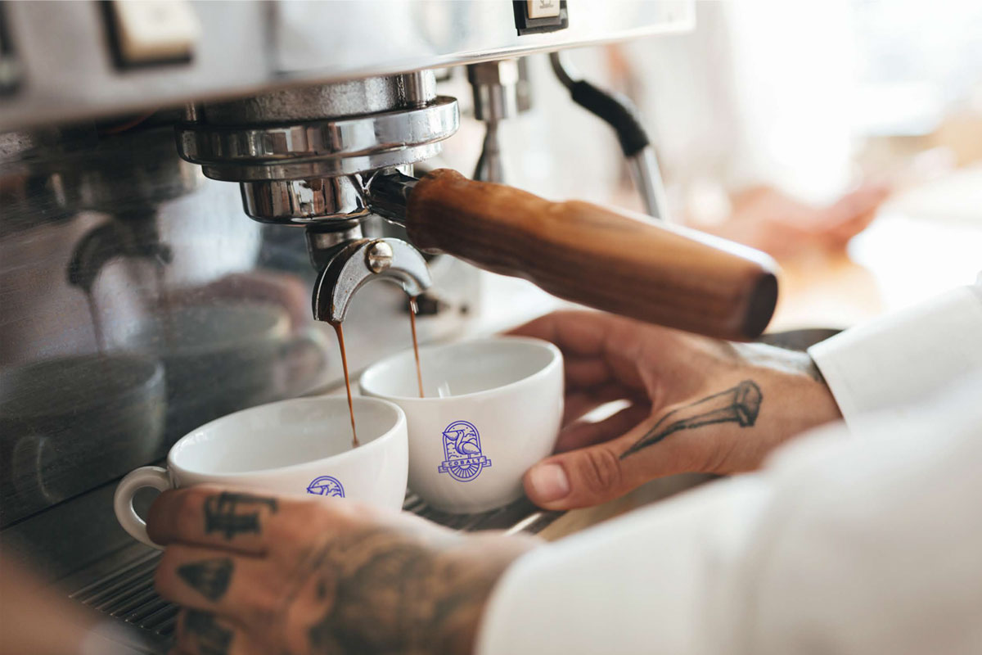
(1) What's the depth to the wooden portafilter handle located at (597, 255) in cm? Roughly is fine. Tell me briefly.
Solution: 41 centimeters, roughly.
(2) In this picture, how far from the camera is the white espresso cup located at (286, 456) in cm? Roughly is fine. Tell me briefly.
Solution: It's 56 centimeters away.
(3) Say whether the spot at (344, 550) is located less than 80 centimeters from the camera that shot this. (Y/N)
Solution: Y
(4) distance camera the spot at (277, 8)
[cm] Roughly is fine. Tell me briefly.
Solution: 40 centimeters, roughly.
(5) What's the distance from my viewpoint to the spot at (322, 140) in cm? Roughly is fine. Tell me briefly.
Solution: 45 centimeters.
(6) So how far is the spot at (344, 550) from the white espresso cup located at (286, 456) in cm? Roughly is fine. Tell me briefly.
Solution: Just about 13 centimeters.
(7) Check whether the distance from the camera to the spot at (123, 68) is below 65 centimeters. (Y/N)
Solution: Y
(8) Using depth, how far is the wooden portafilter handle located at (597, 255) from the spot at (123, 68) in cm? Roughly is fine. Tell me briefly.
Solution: About 15 centimeters apart.
